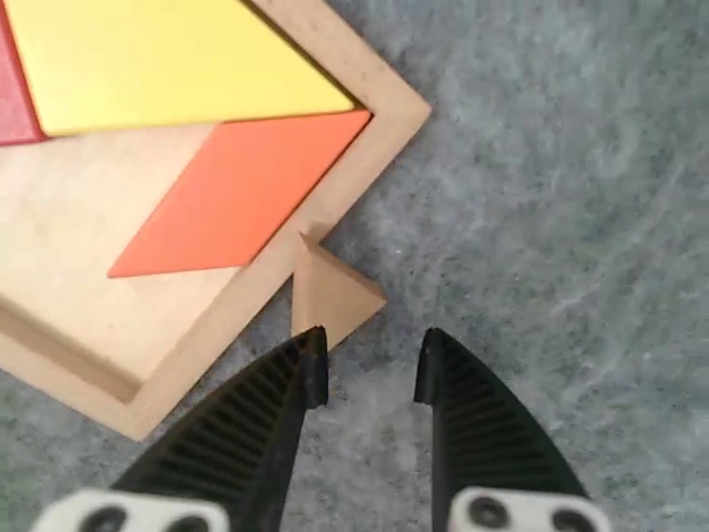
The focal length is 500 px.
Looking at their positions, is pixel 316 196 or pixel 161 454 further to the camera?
pixel 316 196

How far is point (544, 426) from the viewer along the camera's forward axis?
0.537ft

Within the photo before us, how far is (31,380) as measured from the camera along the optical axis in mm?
138

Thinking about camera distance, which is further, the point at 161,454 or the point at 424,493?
the point at 424,493

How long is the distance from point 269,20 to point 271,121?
0.021 m

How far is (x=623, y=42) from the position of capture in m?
0.124

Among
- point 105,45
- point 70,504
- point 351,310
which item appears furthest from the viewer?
point 351,310

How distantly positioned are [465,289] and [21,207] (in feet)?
0.395

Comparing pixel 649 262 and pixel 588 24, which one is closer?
pixel 588 24

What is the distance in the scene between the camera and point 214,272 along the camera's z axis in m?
0.135

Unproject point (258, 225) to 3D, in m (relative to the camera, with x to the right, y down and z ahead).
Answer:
(-0.027, -0.010, 0.126)

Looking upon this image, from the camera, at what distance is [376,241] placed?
13.8 cm

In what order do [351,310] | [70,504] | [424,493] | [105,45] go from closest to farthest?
[70,504] → [105,45] → [351,310] → [424,493]

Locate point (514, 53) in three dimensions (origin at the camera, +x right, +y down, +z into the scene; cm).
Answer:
(3.7, -5.2, 12.4)

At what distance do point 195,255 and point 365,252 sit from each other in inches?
1.76

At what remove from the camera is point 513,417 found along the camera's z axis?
0.322 feet

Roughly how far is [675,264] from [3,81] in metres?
0.178

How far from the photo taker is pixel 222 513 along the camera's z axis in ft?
0.235

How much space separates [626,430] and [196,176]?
0.508 feet

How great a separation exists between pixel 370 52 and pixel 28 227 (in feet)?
0.322

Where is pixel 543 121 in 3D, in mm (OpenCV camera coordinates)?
(46, -38, 130)

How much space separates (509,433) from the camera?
0.093 metres

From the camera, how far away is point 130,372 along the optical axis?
0.145m
